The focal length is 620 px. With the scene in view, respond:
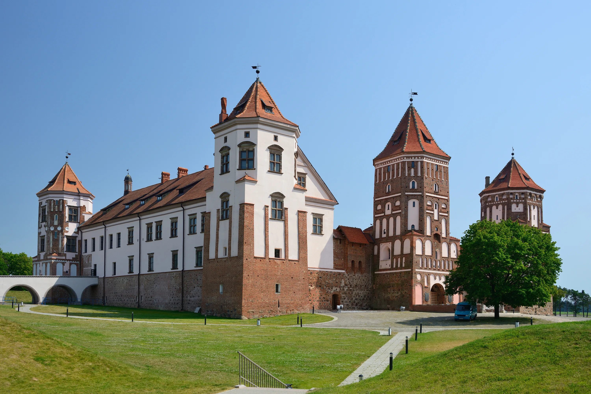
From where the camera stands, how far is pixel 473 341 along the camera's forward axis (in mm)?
20922

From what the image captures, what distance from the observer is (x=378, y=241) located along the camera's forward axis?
65.4 meters

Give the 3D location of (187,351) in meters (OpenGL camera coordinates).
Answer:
(-4.86, -6.92, -27.78)

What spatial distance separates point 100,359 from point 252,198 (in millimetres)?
28028

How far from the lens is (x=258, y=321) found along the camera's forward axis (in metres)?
42.6

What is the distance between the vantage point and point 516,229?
171ft

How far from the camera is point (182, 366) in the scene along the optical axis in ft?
80.3

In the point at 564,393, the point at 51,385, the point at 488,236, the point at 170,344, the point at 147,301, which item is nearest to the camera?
the point at 564,393

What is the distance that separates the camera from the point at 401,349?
93.9 ft

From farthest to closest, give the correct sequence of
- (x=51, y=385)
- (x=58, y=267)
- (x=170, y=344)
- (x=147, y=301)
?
(x=58, y=267) → (x=147, y=301) → (x=170, y=344) → (x=51, y=385)

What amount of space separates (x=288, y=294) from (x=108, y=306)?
24781 millimetres

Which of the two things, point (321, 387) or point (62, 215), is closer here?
point (321, 387)

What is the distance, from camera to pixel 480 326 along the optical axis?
43.2 m

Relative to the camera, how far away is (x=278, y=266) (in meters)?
50.7

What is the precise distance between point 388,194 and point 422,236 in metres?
6.11

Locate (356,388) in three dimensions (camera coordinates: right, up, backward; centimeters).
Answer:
(184, -574, -1858)

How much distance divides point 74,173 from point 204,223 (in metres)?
32.2

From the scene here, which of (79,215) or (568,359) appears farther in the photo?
(79,215)

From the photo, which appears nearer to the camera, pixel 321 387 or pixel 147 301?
pixel 321 387

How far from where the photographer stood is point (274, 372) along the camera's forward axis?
77.5 feet

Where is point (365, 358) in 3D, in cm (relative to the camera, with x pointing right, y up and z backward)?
(298, -688, -2641)

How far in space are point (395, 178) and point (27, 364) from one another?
160ft

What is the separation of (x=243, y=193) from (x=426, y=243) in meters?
21.9
